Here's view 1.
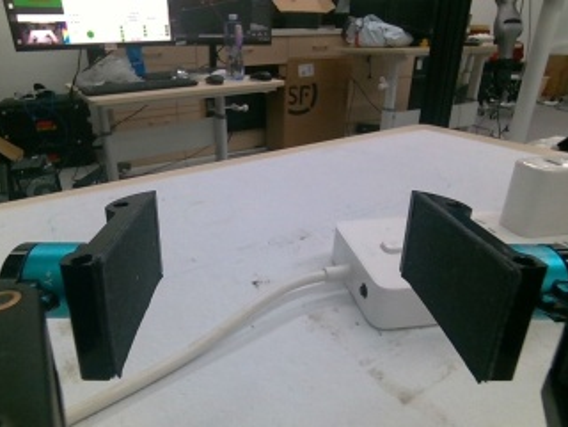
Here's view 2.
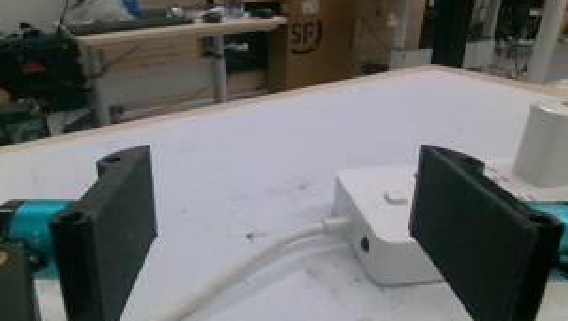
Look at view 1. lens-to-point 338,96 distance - 2.88 m
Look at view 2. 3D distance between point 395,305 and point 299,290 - 0.05 m
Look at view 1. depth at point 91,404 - 0.18 m
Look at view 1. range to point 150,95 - 1.37 m
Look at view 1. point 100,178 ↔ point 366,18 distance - 1.86 m
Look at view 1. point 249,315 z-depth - 0.23 m
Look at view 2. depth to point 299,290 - 0.23 m
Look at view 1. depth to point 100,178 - 2.24 m
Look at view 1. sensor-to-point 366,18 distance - 2.33 m
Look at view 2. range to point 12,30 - 2.52 m
